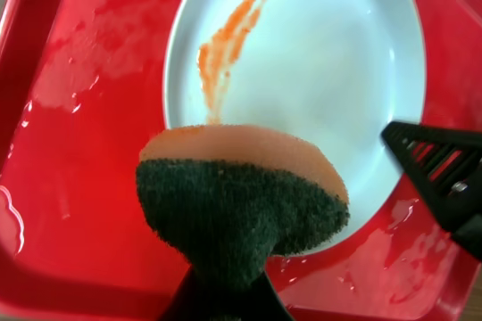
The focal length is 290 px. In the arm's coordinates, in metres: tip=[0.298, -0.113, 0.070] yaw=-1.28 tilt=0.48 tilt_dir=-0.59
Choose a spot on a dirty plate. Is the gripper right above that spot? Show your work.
Dirty plate: pixel (305, 69)
Going straight down, the gripper lands at: (174, 197)
Offset right in the image ≈ 0.083 m
Offset up in the image ≈ 0.078 m
Image right, in the arm's axes = (cos(yaw), sin(yaw)) = (cos(-1.28), sin(-1.28)) = (0.287, -0.958)
Image up, in the arm's axes = (-sin(yaw), cos(yaw)) = (0.958, 0.287)
Move = offset right * image right + offset up * image up = 0.083 * (0.287, -0.958) + 0.078 * (0.958, 0.287) = (0.099, -0.057) m
Target = tip + move = (0.298, -0.113) + (0.099, -0.057) = (0.397, -0.170) m
Length of the move = sqrt(0.099^2 + (-0.057)^2) = 0.114 m
Lined up (within 0.02 m)? 0.114 >= 0.02, so no
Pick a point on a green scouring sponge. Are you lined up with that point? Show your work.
Green scouring sponge: pixel (242, 192)
Going straight down, the gripper lands at: (174, 197)
Offset right in the image ≈ -0.006 m (measured in the arm's xy plane; from this camera angle, the point appears right of the landing spot)
Offset up in the image ≈ 0.032 m
Image right, in the arm's axes = (cos(yaw), sin(yaw)) = (cos(-1.28), sin(-1.28)) = (0.287, -0.958)
Image up, in the arm's axes = (-sin(yaw), cos(yaw)) = (0.958, 0.287)
Move = offset right * image right + offset up * image up = -0.006 * (0.287, -0.958) + 0.032 * (0.958, 0.287) = (0.029, 0.015) m
Target = tip + move = (0.298, -0.113) + (0.029, 0.015) = (0.327, -0.098) m
Length of the move = sqrt(0.029^2 + 0.015^2) = 0.033 m
Lined up (within 0.02 m)? 0.033 >= 0.02, so no
